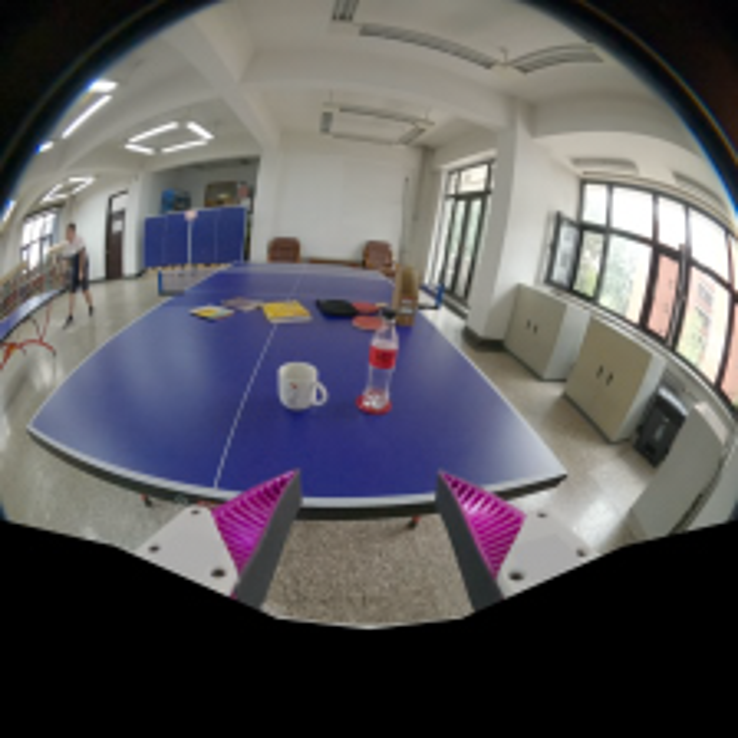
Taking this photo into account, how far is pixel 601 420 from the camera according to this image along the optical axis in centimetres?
201.8

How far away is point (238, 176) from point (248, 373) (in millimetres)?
9192

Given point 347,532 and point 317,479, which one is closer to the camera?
point 317,479

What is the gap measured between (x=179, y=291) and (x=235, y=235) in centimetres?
521.8

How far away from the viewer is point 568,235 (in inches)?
122.80

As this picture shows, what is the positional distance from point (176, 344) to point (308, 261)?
238.09 inches

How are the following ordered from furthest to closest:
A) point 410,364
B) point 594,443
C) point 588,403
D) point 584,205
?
point 584,205
point 588,403
point 594,443
point 410,364

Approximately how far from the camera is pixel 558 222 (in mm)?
2940

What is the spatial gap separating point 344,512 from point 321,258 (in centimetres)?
672.5

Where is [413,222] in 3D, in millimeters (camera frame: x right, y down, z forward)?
(1074, -3564, 6364)

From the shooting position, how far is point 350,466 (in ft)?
1.735

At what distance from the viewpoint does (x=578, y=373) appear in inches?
94.00

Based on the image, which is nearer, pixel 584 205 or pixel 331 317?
pixel 331 317

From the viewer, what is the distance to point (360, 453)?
56.5 cm

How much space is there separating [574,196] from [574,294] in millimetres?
1597

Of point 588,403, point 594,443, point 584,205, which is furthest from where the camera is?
point 584,205

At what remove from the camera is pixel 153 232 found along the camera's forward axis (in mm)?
5096

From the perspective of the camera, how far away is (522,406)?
2.324m

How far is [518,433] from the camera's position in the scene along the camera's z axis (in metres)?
0.685

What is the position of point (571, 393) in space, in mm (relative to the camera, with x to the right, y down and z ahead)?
(2128, 269, 2478)

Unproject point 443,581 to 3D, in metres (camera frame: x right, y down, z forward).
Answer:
(0.309, 0.895, 0.927)

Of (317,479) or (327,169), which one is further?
(327,169)

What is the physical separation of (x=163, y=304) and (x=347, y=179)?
594.9 centimetres
